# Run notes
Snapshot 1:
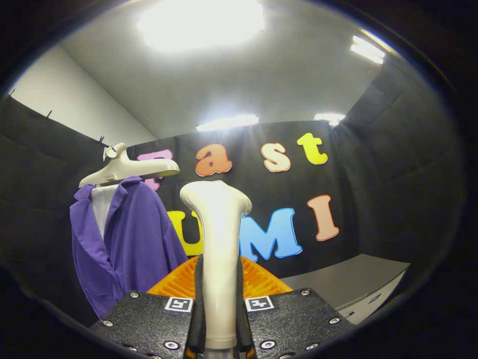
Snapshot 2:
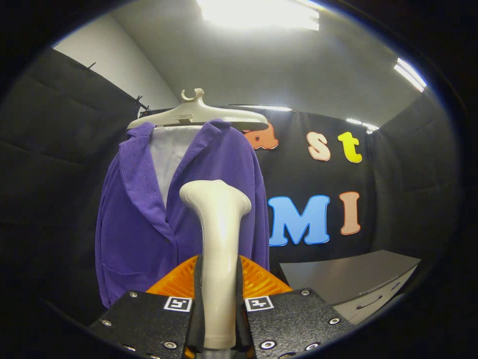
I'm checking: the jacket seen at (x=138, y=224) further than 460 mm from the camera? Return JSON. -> {"value": false}
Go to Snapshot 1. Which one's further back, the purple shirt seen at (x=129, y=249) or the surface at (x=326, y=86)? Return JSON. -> {"value": "surface at (x=326, y=86)"}
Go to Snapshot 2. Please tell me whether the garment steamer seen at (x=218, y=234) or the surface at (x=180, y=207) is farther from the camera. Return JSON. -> {"value": "surface at (x=180, y=207)"}
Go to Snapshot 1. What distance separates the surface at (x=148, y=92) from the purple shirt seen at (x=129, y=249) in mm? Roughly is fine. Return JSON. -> {"value_mm": 2436}
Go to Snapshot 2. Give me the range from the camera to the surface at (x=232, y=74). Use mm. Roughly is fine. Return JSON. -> {"value_mm": 1937}
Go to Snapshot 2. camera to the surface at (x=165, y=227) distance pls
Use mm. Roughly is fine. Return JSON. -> {"value_mm": 236}
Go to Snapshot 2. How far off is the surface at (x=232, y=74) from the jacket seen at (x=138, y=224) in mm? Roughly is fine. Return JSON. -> {"value_mm": 2537}
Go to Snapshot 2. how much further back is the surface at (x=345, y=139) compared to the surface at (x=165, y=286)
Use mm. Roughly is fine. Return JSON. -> {"value_mm": 903}
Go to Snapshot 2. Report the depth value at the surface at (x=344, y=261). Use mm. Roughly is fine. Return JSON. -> {"value_mm": 446}
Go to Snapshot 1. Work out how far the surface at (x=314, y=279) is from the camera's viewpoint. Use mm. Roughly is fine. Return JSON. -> {"value_mm": 412}
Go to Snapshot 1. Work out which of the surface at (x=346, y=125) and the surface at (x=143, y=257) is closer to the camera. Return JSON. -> {"value": "surface at (x=143, y=257)"}
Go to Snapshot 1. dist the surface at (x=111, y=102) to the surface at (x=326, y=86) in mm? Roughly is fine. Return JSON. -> {"value_mm": 3233}
